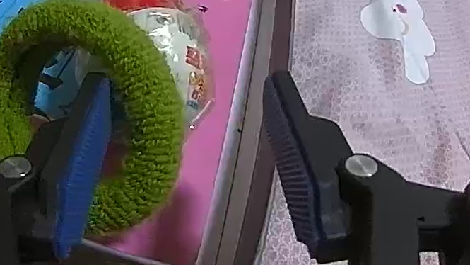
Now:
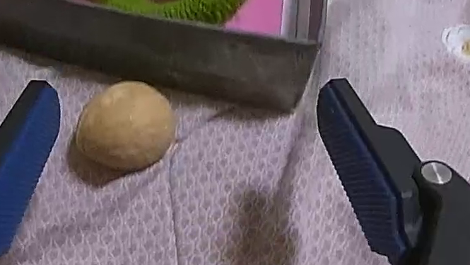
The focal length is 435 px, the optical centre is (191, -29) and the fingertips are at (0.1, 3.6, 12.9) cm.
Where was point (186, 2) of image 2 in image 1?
[86, 201]
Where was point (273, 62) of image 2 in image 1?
out of view
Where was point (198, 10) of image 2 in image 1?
[99, 217]
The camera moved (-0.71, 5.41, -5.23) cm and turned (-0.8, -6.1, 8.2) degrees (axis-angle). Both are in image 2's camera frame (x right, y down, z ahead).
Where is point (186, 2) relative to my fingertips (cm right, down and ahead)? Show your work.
In image 1: (86, 201)
Lens distortion: too large to triangulate
Depth ≈ 16.5 cm
Right of the camera = (x - centre x) · depth / focal length = (186 - 191) · 16.5 / 435 = -0.2 cm
Down from the camera = (y - centre y) · depth / focal length = (2 - (-29)) · 16.5 / 435 = 1.2 cm
From the fingertips = (right, down, depth) - fingertips = (-0.2, 1.2, 16.5) - (0.1, 3.6, 12.9) = (-0.3, -2.4, 3.6) cm
Would the fingertips close on that exact spot? no
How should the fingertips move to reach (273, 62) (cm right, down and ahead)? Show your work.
In image 1: out of view, so can't triangulate
Depth ≈ 15.3 cm
Right of the camera ≈ 3.0 cm
Down from the camera ≈ 3.3 cm
From the fingertips = (right, down, depth) - fingertips = (3.0, 3.3, 15.3) - (0.1, 3.6, 12.9) = (2.9, -0.3, 2.4) cm
Would the fingertips close on that exact spot? no
